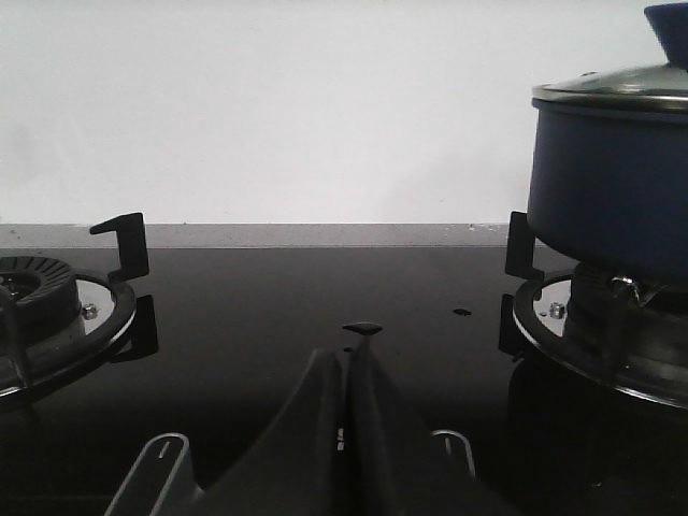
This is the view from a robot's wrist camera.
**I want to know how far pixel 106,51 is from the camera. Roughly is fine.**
537 mm

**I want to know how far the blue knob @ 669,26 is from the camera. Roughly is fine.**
288 mm

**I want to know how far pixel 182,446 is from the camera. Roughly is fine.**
190 mm

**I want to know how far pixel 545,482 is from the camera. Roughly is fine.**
229 mm

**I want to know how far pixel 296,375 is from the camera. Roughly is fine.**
307 mm

